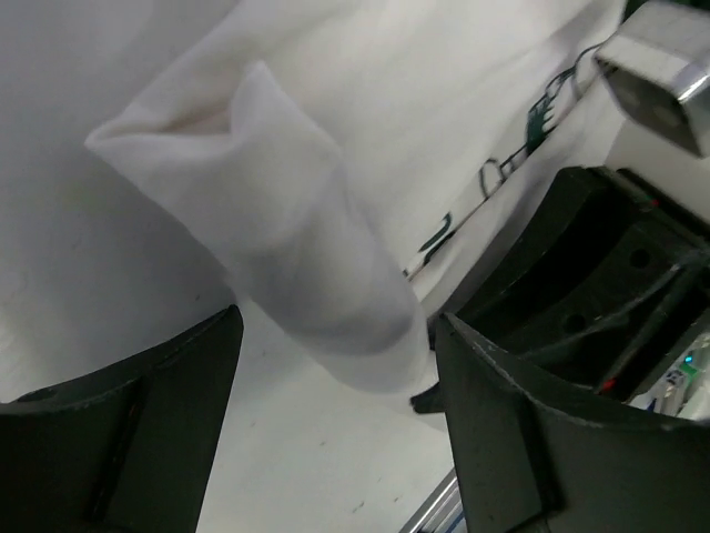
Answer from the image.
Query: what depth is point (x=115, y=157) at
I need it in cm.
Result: 10.2
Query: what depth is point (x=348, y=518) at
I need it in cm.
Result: 27.2
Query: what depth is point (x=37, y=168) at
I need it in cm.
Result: 9.9
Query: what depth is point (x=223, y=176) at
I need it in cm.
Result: 10.6
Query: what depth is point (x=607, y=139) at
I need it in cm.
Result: 23.2
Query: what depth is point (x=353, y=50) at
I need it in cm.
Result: 13.2
